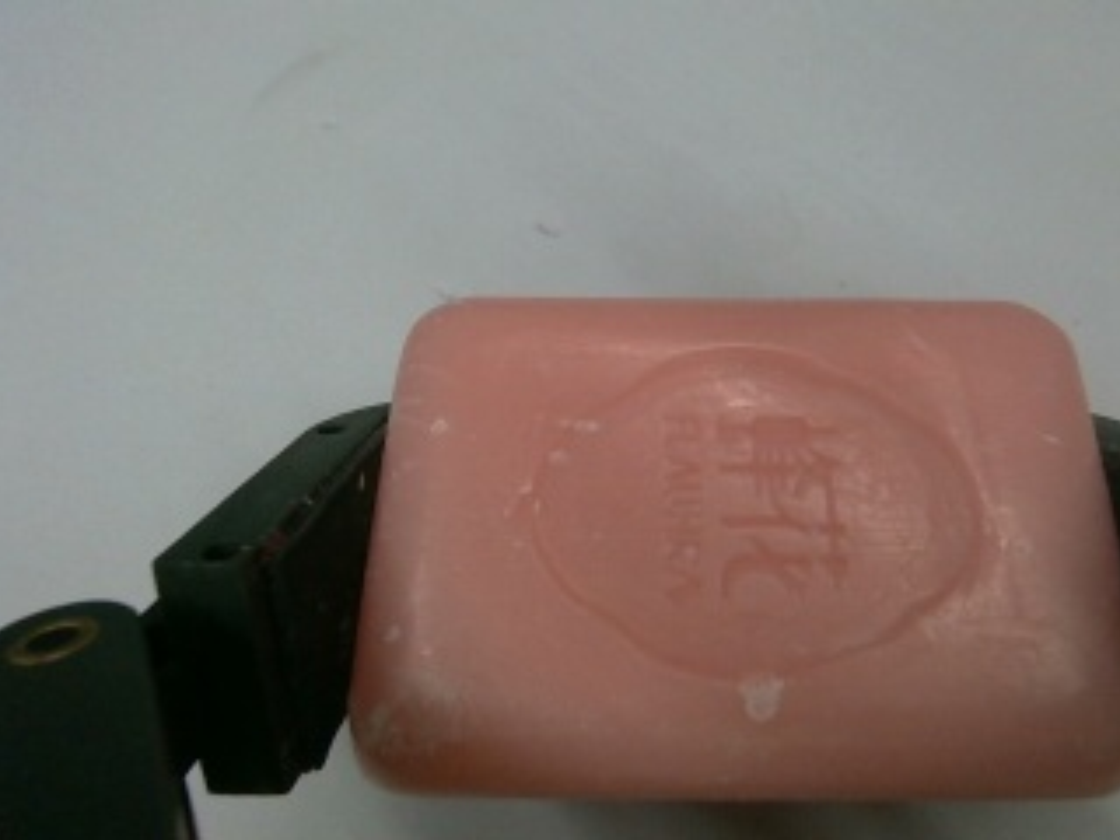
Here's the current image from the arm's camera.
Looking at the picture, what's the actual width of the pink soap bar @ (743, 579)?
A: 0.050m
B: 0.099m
A
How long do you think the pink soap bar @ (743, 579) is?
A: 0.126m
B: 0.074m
B
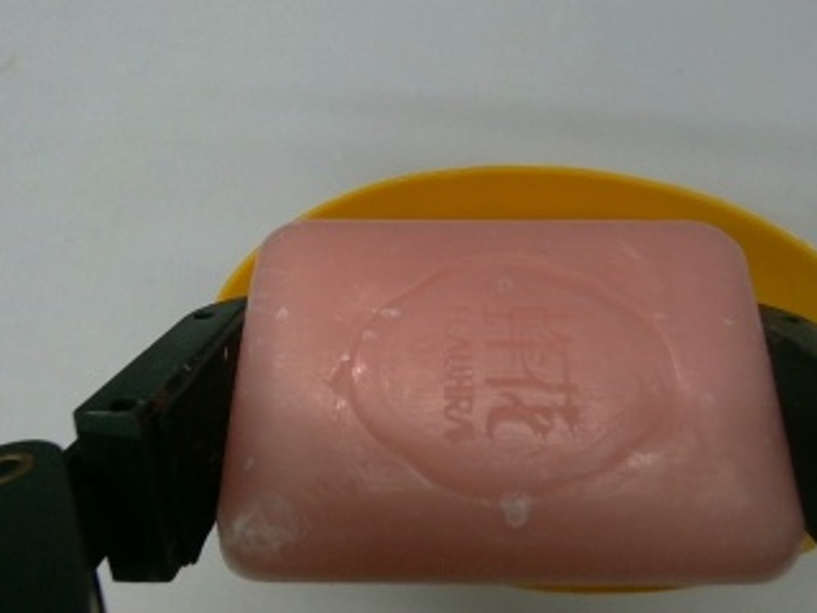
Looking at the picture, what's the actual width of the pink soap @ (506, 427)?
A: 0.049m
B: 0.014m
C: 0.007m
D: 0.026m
A
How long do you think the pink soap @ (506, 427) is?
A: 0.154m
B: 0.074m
B
